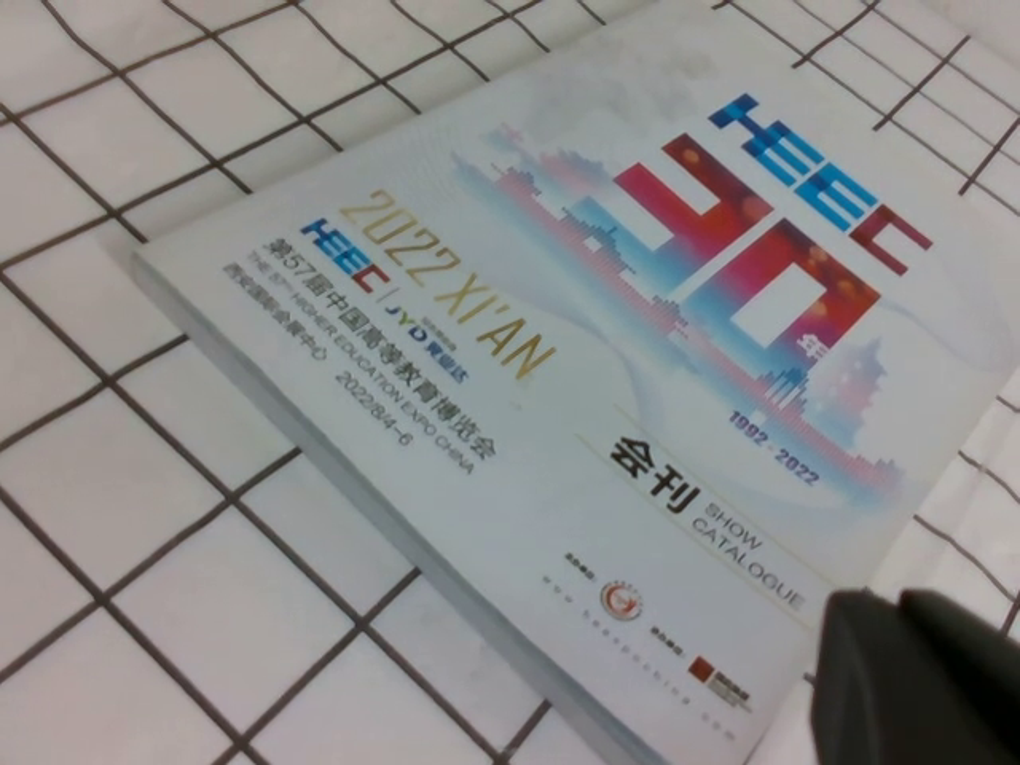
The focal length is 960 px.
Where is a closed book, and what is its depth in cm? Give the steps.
Position in the image: (558, 335)
Edge pixels: (422, 118), (875, 571)
Size in pixels = sqrt((875 - 422)**2 + (571 - 118)**2) = 641 px
Real size ~ 21.5 cm
Distance = focal length * real size / size in pixels = 960 * 21.5 / 641 = 32.2 cm
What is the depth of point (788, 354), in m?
0.337
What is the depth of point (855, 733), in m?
0.102
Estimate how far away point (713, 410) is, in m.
0.312
